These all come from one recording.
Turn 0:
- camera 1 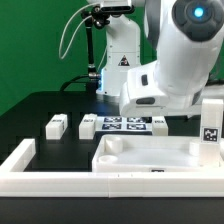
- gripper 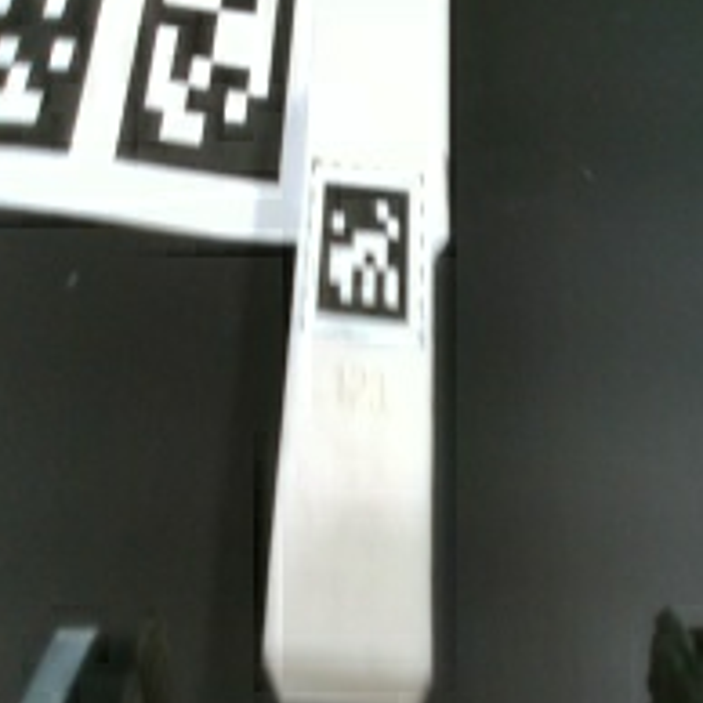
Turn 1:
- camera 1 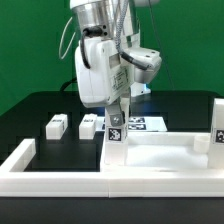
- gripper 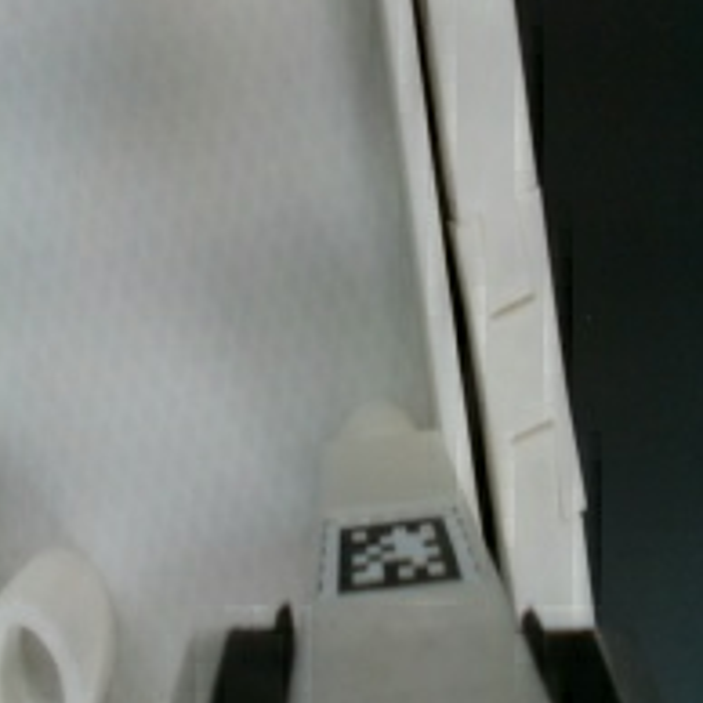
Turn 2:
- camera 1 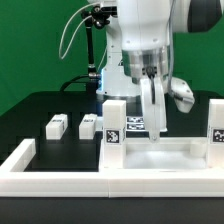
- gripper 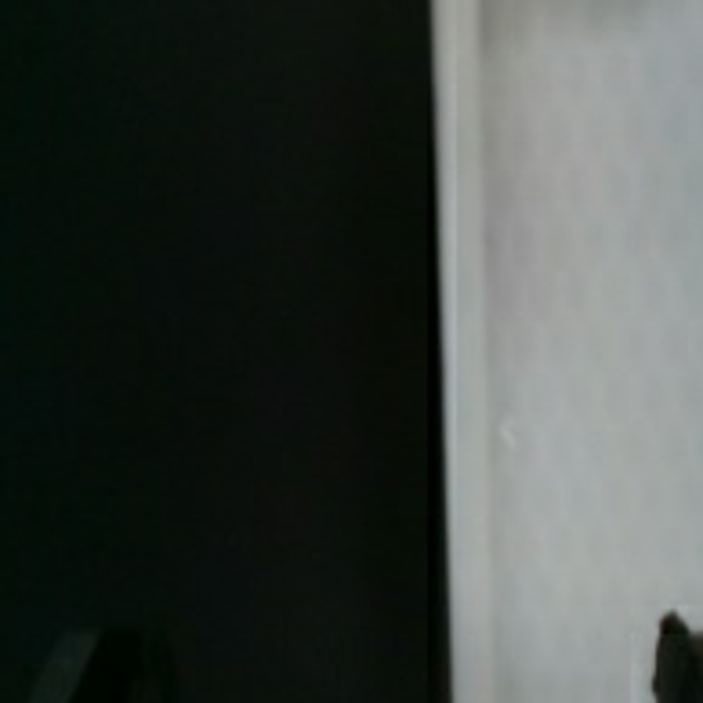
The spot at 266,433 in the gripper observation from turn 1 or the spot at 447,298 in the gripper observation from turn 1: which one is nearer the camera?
spot at 447,298 in the gripper observation from turn 1
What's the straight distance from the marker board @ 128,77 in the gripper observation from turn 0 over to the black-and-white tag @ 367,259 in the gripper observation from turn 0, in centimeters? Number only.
9.7
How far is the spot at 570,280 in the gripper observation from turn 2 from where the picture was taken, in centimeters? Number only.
10.4
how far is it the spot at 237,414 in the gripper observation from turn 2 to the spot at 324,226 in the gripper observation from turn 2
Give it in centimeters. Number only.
3.0
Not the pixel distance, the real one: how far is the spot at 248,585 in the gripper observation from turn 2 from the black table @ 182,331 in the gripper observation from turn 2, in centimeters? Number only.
3.4
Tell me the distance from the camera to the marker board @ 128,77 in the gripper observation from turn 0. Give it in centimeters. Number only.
18.0
